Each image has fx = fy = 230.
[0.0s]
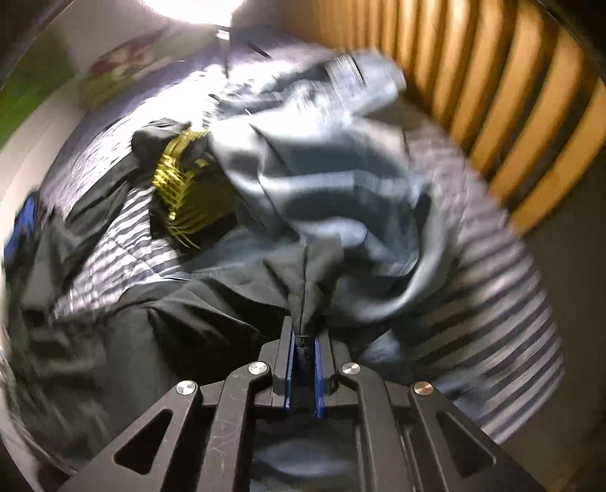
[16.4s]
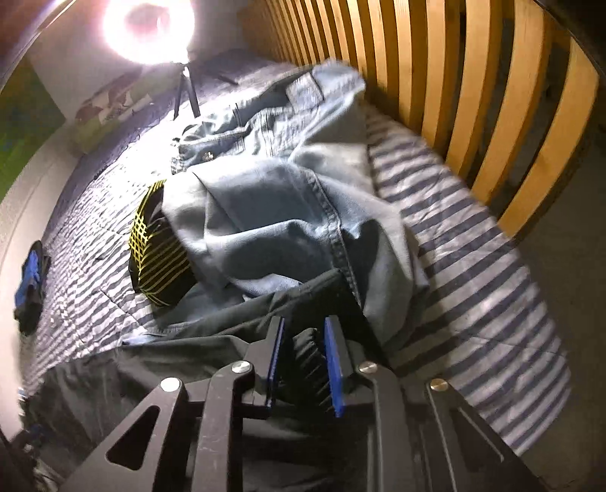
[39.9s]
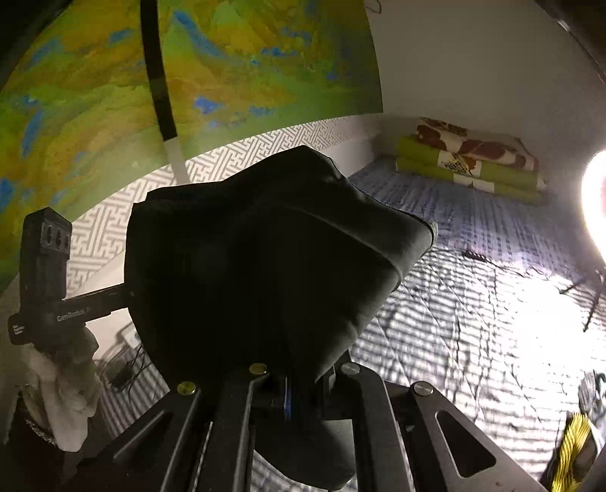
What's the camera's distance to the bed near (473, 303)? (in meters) around 0.427m
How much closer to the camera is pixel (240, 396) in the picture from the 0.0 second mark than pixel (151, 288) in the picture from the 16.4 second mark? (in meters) 0.133m
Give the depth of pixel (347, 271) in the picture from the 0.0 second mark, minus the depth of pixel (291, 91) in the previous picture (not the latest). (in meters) -0.173m
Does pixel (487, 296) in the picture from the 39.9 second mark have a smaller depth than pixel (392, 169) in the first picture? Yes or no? no
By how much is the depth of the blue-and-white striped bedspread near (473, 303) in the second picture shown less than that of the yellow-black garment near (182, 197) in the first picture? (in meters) 0.025m
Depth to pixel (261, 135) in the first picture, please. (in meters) around 0.194m
